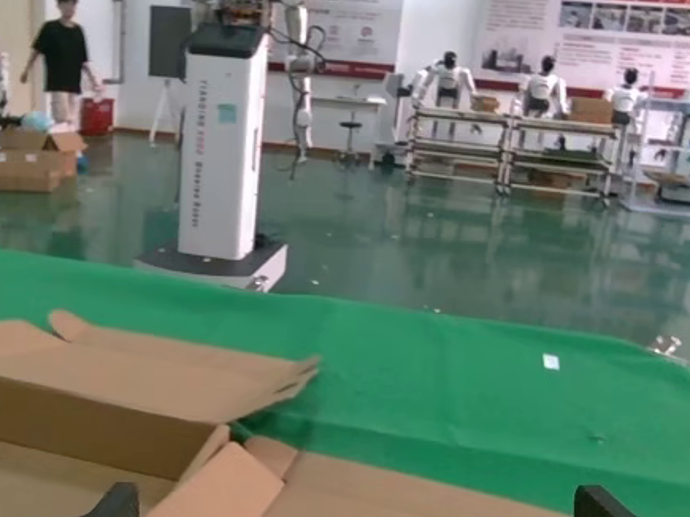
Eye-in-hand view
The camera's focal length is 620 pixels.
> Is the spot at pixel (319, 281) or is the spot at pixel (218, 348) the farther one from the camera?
spot at pixel (319, 281)
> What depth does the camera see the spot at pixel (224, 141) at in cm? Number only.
249
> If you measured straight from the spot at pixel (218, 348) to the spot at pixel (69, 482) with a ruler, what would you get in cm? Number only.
26
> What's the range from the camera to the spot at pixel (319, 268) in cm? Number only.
355
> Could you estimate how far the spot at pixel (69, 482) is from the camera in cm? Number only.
44
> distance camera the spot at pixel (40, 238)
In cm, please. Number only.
359
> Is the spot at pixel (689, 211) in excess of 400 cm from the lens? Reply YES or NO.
YES
